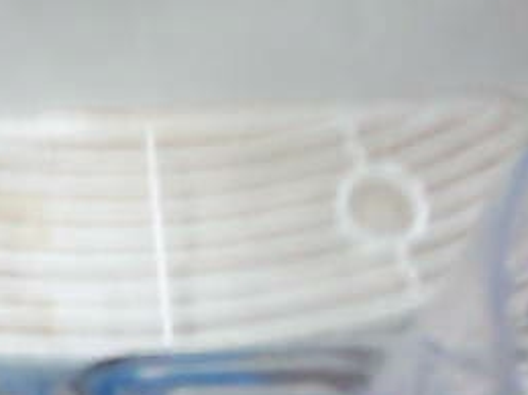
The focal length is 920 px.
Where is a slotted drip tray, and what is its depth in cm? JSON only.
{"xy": [141, 222], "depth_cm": 23.7}
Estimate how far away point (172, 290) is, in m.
0.231
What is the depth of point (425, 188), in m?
0.247
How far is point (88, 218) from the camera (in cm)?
23.6
